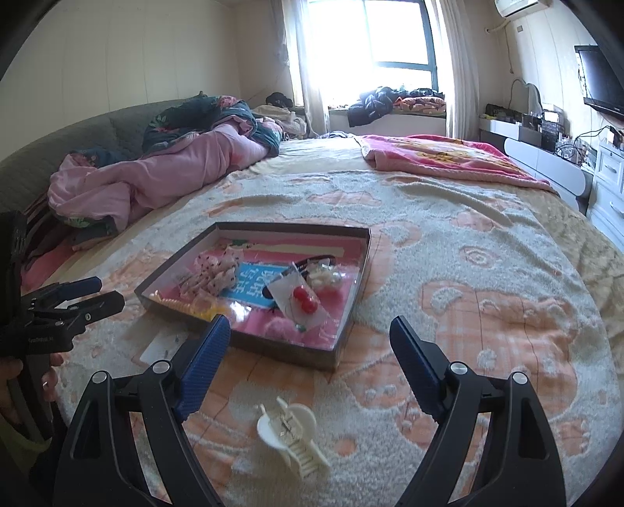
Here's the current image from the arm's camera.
Need to know if the point at column 357, row 118 is further from the camera than the point at column 394, row 385.
yes
Need to know if the point at column 366, row 217 is further from the camera than the point at column 467, row 111.
no
Need to know if the point at column 291, row 174 is further from the camera than the point at column 339, row 311.
yes
